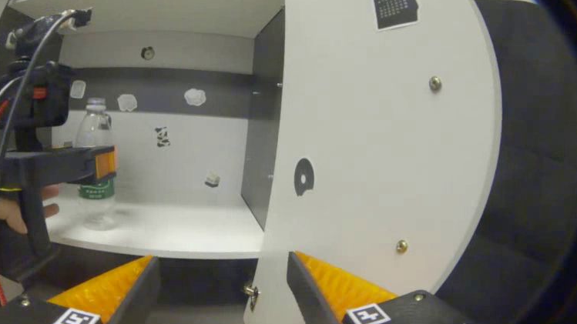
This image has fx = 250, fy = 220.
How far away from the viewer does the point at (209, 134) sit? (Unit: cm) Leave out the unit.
50.8
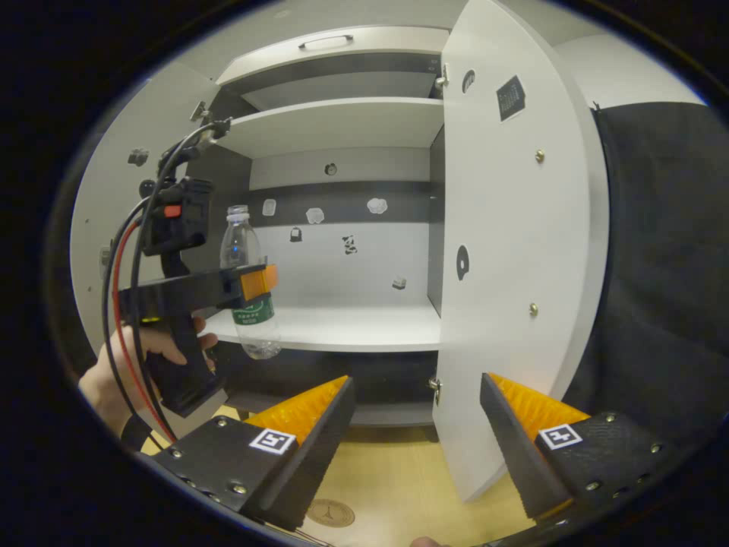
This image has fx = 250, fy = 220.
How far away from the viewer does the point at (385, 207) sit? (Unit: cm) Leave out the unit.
55.5
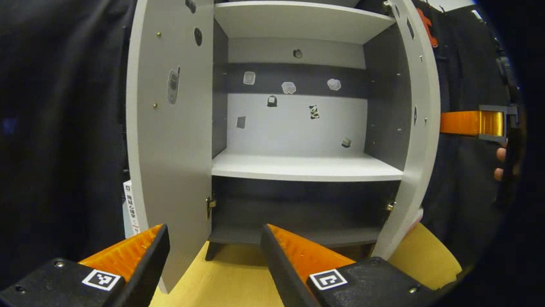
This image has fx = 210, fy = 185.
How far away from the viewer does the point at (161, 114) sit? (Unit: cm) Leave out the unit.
20.8
